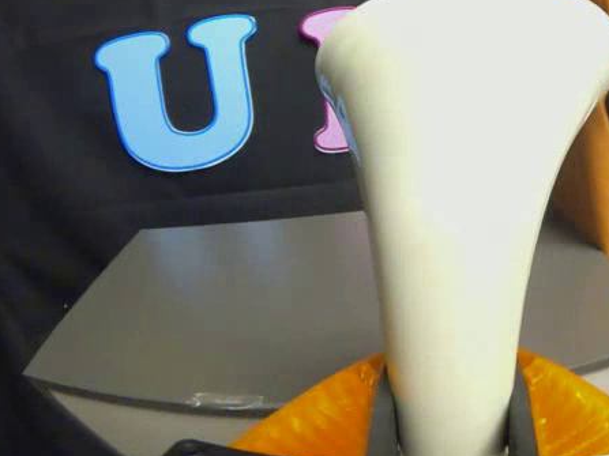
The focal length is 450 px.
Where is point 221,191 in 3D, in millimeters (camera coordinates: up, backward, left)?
(81, -914, 174)

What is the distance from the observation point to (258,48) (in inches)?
31.16

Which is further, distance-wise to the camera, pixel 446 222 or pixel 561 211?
pixel 561 211

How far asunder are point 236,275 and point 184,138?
50.2 cm

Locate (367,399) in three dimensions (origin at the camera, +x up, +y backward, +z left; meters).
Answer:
(-0.054, -0.115, -0.013)

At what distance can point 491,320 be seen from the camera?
10.4cm

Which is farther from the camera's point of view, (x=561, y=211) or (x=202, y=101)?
(x=202, y=101)

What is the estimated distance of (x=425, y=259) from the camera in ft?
0.344

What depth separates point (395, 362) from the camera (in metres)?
0.115

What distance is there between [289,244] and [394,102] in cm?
40.5

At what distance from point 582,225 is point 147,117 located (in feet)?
2.588

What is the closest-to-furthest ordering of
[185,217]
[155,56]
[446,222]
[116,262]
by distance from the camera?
[446,222], [116,262], [155,56], [185,217]

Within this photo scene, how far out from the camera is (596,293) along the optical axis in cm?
31.2

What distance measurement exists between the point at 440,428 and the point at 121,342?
33.3cm

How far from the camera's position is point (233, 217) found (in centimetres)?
93.9

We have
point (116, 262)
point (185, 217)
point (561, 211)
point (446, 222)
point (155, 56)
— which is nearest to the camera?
point (446, 222)

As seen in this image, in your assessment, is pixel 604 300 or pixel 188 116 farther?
pixel 188 116

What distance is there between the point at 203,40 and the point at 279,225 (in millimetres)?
492

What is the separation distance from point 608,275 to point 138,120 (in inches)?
33.27

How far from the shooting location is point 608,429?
0.247 ft

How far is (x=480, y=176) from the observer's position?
9.7 centimetres

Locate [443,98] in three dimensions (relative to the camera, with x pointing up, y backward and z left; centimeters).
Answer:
(3.4, -9.5, -3.1)

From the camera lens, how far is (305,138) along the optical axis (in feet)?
2.868
